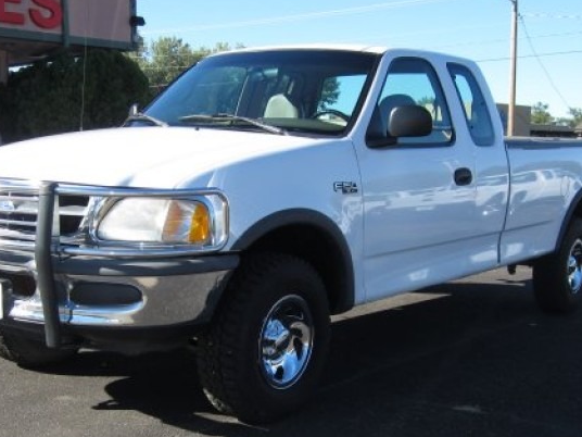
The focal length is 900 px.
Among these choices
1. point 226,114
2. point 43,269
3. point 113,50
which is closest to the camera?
point 43,269

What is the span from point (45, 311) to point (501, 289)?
6.34 meters

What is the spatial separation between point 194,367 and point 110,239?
2.05 meters

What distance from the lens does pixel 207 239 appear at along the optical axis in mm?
4213

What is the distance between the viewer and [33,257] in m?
4.28

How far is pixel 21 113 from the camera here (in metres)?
12.9

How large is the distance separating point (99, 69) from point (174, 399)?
879 cm

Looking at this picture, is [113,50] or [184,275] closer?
[184,275]

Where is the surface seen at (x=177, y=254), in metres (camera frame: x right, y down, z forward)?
(-0.52, 0.17, 4.14)

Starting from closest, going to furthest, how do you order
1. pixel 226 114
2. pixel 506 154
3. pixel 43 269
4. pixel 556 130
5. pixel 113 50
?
pixel 43 269
pixel 226 114
pixel 506 154
pixel 113 50
pixel 556 130

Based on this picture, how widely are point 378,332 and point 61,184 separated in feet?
11.9

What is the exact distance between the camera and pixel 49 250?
13.4 feet

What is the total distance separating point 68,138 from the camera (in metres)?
5.15

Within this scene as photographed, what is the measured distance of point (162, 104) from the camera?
6.04 metres

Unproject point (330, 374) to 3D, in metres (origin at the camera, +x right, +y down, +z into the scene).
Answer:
(0.26, 1.01, 5.80)

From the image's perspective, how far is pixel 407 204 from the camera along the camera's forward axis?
556 centimetres

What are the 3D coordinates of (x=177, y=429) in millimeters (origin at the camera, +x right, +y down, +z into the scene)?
(-597, 1109, 4655)

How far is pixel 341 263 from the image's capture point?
5.06m

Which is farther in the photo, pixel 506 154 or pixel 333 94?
pixel 506 154

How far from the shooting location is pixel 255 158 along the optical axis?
453 cm

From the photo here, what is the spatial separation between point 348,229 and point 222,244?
1.04m

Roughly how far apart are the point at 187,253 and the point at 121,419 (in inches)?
48.3

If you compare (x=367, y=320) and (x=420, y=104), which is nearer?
(x=420, y=104)
